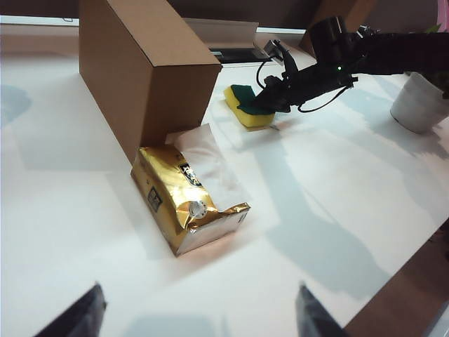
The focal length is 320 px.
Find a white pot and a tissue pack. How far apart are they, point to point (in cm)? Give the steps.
White pot: pixel (421, 102), depth ~ 83.0 cm
Tissue pack: pixel (185, 203), depth ~ 37.1 cm
Offset in the image plane ~ 58.8 cm
Depth offset = 83.0 - 37.1 = 45.9 cm
Straight-line distance = sqrt(offset in the image plane**2 + depth offset**2) = sqrt(58.8**2 + 45.9**2) = 74.6 cm
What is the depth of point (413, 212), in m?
0.631
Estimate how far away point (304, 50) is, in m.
1.010
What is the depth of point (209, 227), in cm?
37.7
